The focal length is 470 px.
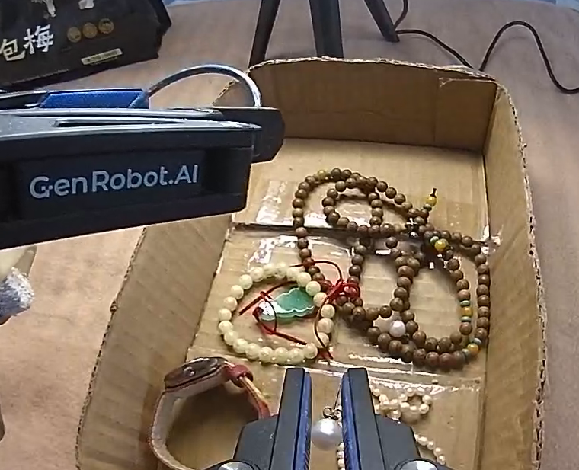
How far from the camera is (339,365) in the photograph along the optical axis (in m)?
0.227

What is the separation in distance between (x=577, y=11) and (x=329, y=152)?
13.95 inches

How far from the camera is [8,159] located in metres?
0.067

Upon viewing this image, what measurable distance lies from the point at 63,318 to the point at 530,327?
26.9 cm

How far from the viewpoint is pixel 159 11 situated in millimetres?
441

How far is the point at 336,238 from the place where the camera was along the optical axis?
27.0 cm

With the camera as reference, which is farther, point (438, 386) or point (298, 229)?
point (298, 229)

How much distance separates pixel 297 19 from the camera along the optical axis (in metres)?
0.436

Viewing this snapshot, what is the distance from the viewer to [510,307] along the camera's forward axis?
196 millimetres

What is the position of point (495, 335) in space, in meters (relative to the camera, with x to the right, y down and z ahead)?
(0.099, 0.048, 0.207)

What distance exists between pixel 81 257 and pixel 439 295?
0.772 feet

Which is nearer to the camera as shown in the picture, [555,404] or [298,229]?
[555,404]

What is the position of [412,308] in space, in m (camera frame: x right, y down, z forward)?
(0.064, 0.038, 0.238)

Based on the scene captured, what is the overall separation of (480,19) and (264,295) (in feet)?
1.115

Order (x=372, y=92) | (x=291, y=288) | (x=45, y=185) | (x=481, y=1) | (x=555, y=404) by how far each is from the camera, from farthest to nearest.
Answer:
(x=481, y=1) → (x=372, y=92) → (x=291, y=288) → (x=555, y=404) → (x=45, y=185)

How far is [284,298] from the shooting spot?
25.1 cm

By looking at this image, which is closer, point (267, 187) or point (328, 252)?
point (328, 252)

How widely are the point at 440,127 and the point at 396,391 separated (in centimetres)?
17.0

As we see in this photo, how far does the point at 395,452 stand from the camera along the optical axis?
0.275ft

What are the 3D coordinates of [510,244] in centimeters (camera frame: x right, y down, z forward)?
(10.7, 0.4, 21.1)

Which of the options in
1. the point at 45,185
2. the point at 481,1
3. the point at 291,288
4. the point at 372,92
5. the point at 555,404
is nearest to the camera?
the point at 45,185

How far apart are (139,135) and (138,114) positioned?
0.75 inches

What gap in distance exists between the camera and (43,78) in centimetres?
45.9
